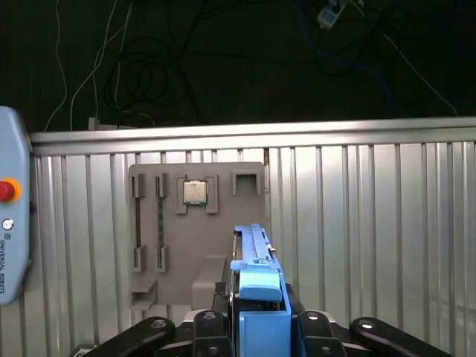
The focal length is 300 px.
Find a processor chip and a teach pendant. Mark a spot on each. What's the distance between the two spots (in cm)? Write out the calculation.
Processor chip: at (195, 192), depth ≈ 43.3 cm
Teach pendant: at (11, 216), depth ≈ 42.7 cm
Offset in the image plane ≈ 27.2 cm
Depth offset = 43.3 − 42.7 = 0.6 cm
Straight-line distance = √(offset in the image plane² + depth offset²) = √(27.2² + 0.6²) = 27.2 cm
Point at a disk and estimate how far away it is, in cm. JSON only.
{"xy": [254, 256], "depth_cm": 16.1}
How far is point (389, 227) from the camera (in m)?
0.447
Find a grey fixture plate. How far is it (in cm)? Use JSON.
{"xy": [172, 246], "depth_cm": 44.7}
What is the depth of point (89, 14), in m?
1.285
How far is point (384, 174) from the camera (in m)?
0.446
